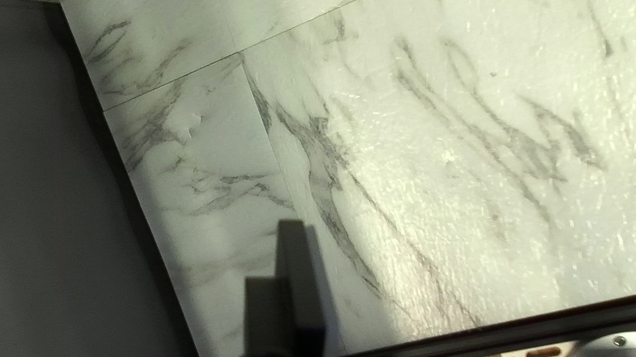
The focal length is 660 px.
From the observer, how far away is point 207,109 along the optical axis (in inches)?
25.02

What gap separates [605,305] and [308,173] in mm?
276

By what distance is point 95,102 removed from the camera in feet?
2.174

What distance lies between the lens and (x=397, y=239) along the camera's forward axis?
0.616 metres

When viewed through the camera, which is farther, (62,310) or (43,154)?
(43,154)

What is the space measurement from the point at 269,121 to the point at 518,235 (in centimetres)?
24.1

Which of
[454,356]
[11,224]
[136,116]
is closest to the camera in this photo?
[11,224]

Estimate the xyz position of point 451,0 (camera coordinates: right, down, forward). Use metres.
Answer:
(0.104, -0.142, 0.573)

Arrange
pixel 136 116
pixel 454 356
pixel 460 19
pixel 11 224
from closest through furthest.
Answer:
1. pixel 11 224
2. pixel 460 19
3. pixel 454 356
4. pixel 136 116

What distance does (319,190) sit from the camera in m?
0.625

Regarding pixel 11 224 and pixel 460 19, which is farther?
pixel 460 19

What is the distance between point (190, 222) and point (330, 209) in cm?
14.5

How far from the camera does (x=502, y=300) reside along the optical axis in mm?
604

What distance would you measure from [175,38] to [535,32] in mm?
310

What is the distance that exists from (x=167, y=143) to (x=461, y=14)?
289 mm

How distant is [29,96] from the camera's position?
0.596m

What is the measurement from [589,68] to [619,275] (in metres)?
0.170

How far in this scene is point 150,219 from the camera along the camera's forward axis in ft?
2.201

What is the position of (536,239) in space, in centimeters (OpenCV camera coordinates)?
(18.2, 5.4, 58.9)

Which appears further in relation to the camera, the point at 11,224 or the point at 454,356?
the point at 454,356

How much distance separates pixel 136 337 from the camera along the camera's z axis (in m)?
0.624

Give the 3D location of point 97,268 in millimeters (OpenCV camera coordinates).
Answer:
(-210, 84, 604)

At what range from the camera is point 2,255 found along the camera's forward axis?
505 millimetres
